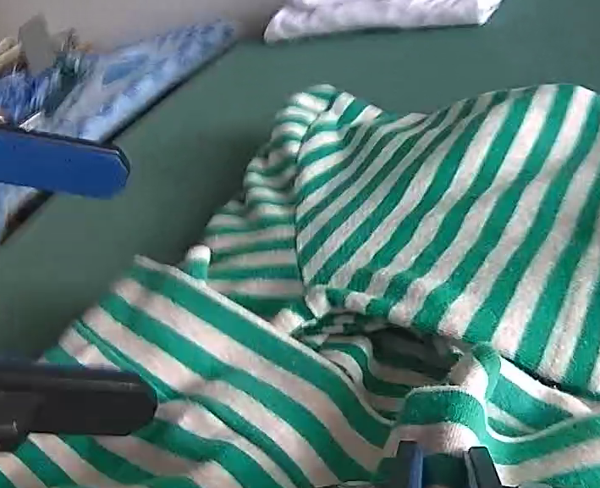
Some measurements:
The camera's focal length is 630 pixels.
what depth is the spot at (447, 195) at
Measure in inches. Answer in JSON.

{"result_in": 11.1}

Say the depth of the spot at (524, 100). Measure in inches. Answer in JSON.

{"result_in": 12.0}

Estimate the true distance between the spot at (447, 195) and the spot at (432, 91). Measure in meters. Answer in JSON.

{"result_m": 0.199}

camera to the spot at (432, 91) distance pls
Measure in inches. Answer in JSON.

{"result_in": 17.9}

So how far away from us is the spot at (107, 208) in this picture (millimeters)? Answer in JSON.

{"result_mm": 479}

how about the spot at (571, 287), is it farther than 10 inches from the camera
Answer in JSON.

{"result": false}

